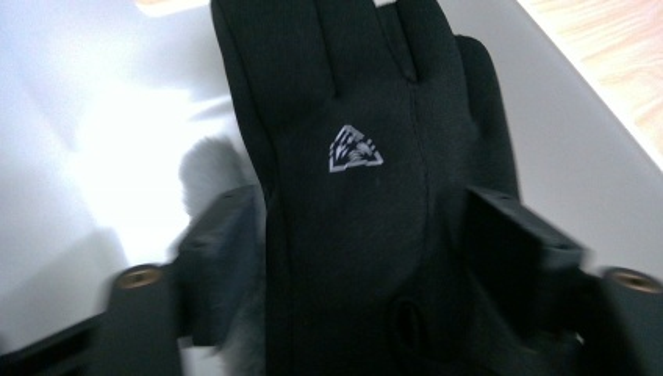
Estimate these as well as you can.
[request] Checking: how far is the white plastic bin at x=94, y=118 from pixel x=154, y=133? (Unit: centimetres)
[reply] Looks like 3.1 cm.
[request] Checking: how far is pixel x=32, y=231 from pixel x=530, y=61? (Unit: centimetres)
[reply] Looks like 34.2 cm.
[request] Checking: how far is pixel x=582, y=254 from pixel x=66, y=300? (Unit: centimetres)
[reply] Looks like 19.7 cm.
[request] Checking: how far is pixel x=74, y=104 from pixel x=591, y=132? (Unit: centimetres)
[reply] Looks like 34.2 cm.
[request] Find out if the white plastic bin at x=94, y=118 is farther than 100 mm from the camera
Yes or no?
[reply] Yes.
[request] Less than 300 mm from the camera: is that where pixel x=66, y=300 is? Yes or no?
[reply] Yes.
